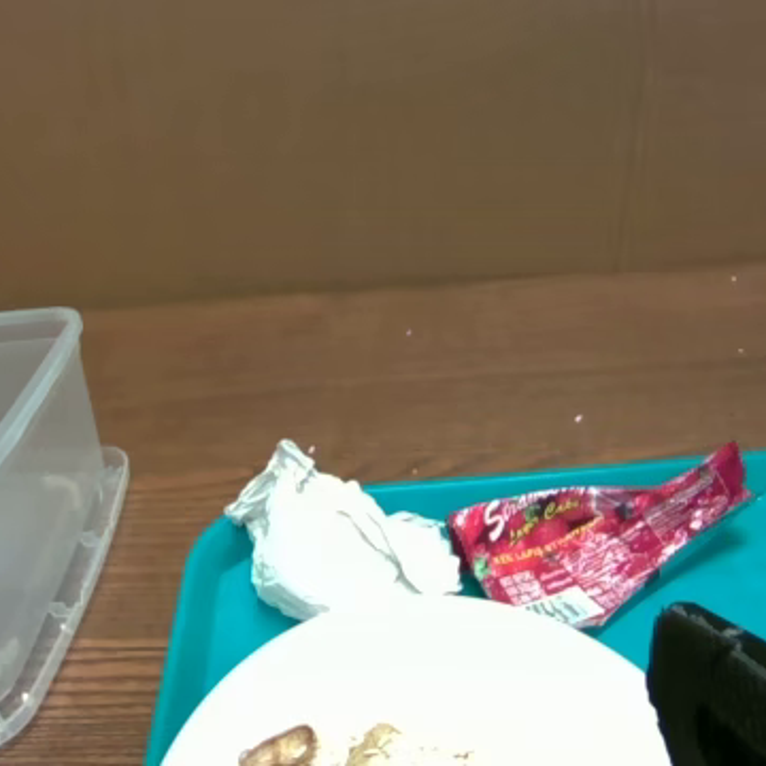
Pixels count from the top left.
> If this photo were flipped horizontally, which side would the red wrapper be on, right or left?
left
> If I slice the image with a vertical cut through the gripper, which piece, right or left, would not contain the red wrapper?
left
